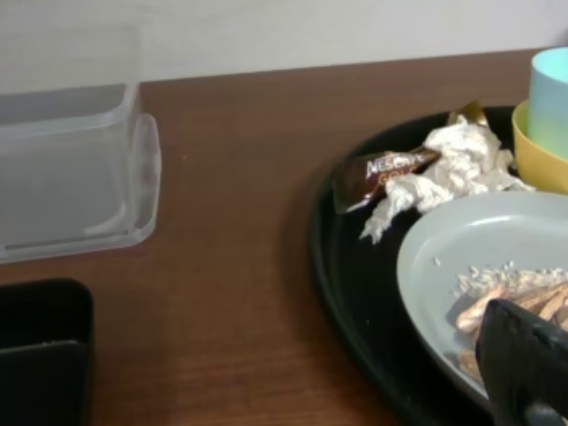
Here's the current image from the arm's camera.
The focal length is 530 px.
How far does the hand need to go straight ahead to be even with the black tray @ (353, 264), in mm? 200
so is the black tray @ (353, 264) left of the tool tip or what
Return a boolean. false
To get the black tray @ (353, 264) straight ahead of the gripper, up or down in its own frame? down
